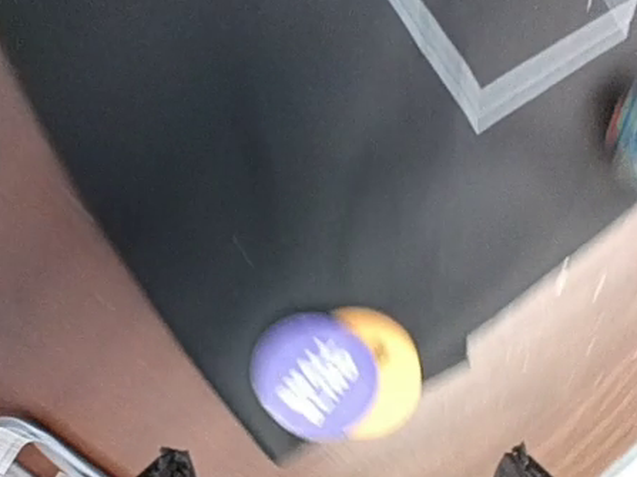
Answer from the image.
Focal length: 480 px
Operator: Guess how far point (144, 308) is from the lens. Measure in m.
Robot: 0.182 m
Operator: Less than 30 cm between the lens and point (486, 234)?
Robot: yes
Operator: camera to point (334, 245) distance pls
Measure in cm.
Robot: 17.3 cm
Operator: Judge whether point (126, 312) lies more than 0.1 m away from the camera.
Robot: yes
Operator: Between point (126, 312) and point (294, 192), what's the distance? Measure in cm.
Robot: 8.4 cm
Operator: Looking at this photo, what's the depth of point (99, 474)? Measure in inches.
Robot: 7.6 in
